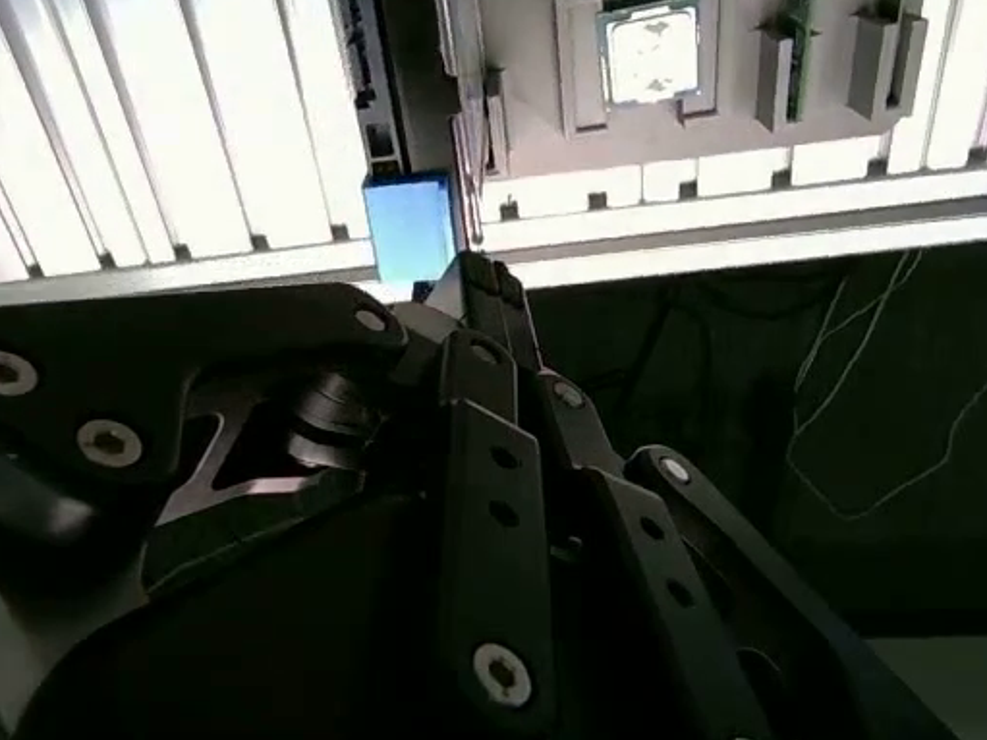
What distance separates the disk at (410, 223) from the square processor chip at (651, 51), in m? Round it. 0.16 meters
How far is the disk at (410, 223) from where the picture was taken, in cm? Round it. 18 centimeters
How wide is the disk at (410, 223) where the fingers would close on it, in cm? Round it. 2 centimeters
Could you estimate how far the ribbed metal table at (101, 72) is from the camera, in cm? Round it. 33 centimeters
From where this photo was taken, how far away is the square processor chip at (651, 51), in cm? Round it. 29 centimeters
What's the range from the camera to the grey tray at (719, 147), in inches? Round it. 13 inches
